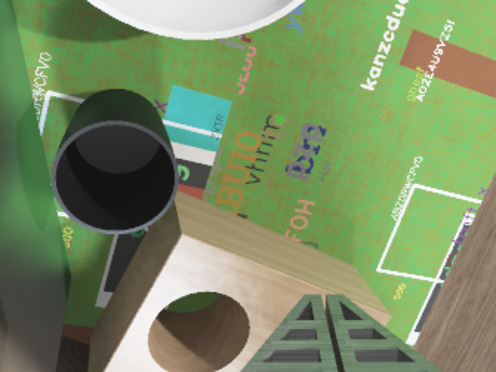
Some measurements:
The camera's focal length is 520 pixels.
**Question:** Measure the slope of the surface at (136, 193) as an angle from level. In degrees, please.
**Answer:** 89°

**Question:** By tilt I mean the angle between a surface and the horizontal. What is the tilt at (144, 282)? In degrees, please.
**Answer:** 89°

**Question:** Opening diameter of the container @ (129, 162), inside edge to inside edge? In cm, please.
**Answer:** 3.8cm

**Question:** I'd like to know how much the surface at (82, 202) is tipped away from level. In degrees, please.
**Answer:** 89°

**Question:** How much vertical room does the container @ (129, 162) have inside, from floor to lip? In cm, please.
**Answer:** 5.2cm

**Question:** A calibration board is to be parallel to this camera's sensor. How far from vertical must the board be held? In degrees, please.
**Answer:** 64°

